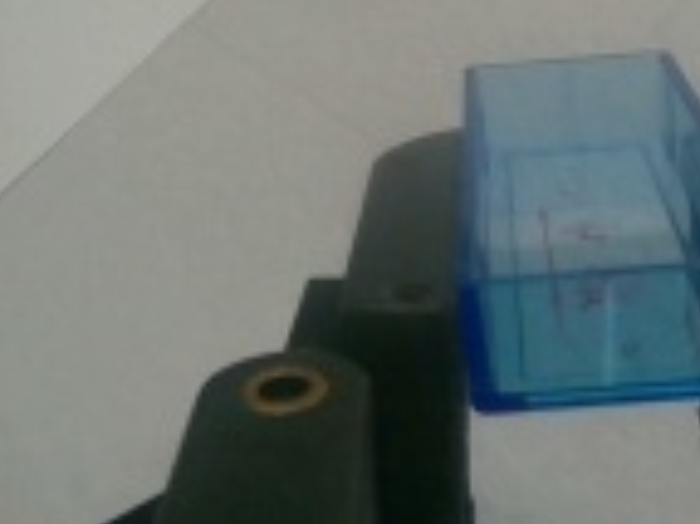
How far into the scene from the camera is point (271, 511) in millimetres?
62

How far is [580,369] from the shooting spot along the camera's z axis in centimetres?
7.8

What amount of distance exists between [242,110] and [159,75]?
0.085 ft

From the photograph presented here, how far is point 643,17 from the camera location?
0.221 m

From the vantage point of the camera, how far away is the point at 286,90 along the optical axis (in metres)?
0.241

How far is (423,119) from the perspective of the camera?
0.226 meters

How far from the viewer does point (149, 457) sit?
0.677ft

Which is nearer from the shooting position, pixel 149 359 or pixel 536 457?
pixel 536 457

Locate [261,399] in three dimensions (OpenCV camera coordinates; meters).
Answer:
(-0.006, 0.009, 0.074)

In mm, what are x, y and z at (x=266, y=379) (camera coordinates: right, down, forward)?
(-5, 8, 75)

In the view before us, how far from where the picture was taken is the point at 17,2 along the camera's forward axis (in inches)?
11.12

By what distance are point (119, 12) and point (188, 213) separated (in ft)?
0.222

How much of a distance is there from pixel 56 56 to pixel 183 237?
0.070m

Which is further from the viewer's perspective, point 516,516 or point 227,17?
point 227,17

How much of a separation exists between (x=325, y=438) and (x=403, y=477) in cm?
1.4

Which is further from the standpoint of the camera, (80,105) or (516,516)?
(80,105)

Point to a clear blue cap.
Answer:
[619, 237]

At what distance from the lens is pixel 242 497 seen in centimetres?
6.4
